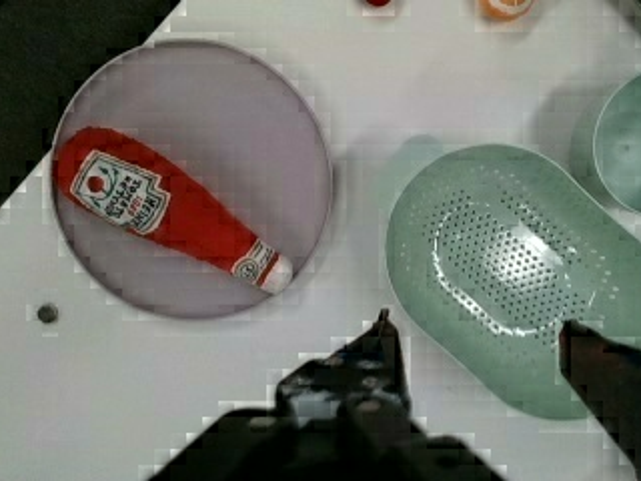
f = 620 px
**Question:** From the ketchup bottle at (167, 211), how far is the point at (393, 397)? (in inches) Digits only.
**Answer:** 17.2

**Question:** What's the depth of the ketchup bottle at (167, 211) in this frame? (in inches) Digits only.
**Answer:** 20.7

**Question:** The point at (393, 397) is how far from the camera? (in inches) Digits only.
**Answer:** 4.6

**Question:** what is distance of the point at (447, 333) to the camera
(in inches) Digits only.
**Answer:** 20.7

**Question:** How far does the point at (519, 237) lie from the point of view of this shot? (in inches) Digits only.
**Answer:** 21.0

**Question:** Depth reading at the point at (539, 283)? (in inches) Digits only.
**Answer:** 21.1

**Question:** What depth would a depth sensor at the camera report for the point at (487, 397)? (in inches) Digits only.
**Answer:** 22.1

